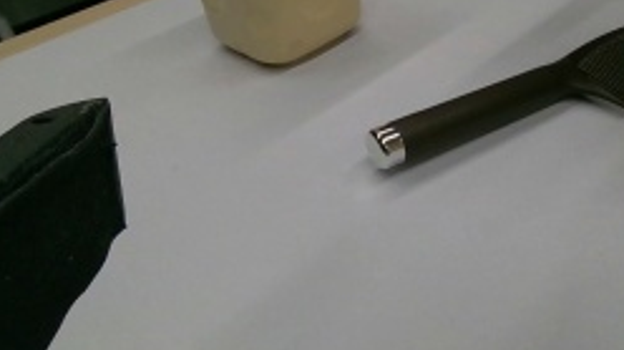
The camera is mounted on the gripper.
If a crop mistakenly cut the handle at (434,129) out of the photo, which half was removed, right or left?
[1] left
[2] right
[2] right

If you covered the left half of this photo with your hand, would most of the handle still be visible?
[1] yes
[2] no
[1] yes

